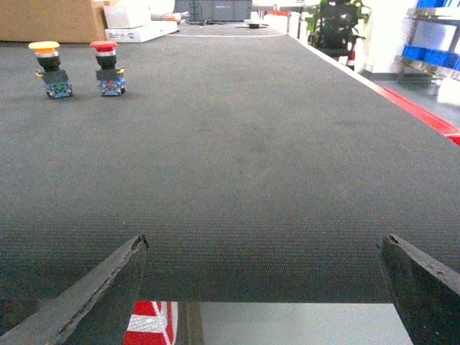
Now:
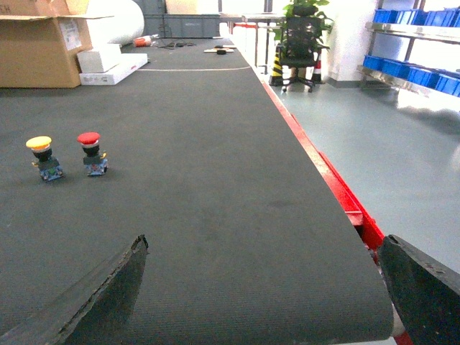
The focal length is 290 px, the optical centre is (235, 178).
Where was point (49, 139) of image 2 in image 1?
[56, 43]
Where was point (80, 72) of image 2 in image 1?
[105, 27]
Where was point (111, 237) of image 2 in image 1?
[121, 143]
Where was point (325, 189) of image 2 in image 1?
[405, 114]
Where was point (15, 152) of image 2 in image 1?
[24, 79]
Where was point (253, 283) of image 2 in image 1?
[325, 196]
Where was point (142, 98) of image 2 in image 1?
[170, 50]
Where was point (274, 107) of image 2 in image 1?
[320, 58]
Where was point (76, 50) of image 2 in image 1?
[103, 3]
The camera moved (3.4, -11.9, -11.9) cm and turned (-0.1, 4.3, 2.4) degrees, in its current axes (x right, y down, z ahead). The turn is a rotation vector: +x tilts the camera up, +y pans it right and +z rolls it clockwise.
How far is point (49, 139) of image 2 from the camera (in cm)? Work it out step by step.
Match in image 1: (56, 43)
Lens distortion: small
Without the rotation = (56, 43) rotated by (0.1, -4.3, -2.4) degrees = (18, 44)
Shift in y = 44 - 139 = -95 px
Pixels from centre = 44 - 178 = -134 px
Depth = (focal length · move down - pixels from centre · move ahead) / shift = (290 · (-11.9) - (-134) · (-11.9)) / (-95) = (-3451 - 1594.6) / (-95) = -5045.6 / (-95) = 53.1 cm
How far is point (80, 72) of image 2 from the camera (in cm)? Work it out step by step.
Match in image 1: (105, 27)
Lens distortion: small
Without the rotation = (105, 27) rotated by (0.1, -4.3, -2.4) degrees = (71, 27)
Shift in y = 27 - 72 = -45 px
Pixels from centre = 27 - 178 = -151 px
Depth = (focal length · move down - pixels from centre · move ahead) / shift = (290 · (-11.9) - (-151) · (-11.9)) / (-45) = (-3451 - 1796.9) / (-45) = -5247.9 / (-45) = 116.6 cm
